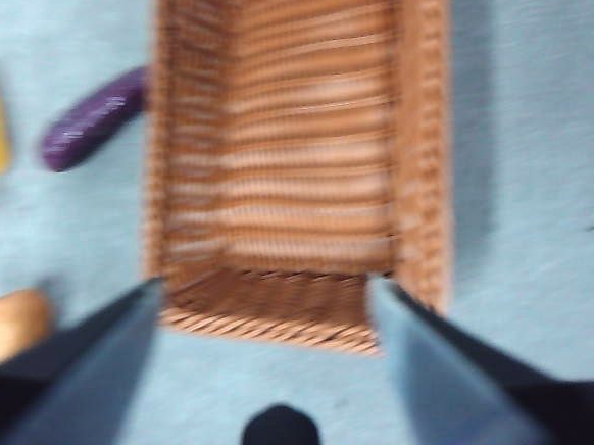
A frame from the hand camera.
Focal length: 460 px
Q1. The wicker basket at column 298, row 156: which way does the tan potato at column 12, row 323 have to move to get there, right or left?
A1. Right.

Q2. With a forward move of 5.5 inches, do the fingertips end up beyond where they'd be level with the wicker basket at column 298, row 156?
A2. No.

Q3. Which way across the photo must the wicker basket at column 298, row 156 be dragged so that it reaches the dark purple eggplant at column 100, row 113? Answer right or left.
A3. Left.

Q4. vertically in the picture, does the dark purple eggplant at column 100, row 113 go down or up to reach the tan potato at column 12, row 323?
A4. Down.

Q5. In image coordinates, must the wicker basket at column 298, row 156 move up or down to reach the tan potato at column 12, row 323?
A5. Down.

